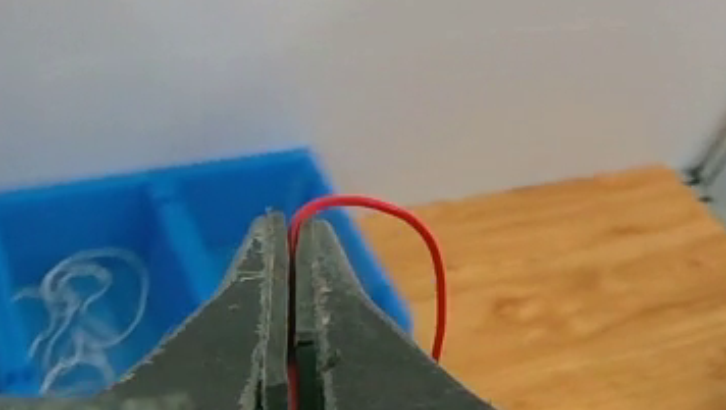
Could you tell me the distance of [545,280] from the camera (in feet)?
3.188

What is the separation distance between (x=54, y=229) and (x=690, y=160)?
2.791 ft

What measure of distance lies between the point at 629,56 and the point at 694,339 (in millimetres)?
308

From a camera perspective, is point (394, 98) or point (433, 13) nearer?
point (433, 13)

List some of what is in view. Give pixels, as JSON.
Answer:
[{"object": "red cable", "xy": [357, 200]}]

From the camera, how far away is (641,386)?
2.964 feet

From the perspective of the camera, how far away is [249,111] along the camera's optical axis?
0.768m

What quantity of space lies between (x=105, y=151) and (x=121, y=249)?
108 mm

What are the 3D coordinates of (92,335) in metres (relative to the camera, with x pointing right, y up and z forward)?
(-0.232, -0.111, 0.751)

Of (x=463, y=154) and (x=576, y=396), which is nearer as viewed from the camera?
(x=576, y=396)

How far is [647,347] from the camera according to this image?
94.1 centimetres

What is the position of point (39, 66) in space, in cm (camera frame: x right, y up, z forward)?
(-24.1, 10.3, 63.3)

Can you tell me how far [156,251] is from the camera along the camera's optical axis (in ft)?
2.505

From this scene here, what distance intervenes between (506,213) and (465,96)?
19.1 cm

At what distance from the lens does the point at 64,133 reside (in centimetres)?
69.2

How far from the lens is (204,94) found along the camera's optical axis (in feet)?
2.396

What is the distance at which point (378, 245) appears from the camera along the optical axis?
3.075 feet

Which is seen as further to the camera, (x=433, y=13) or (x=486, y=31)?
(x=486, y=31)
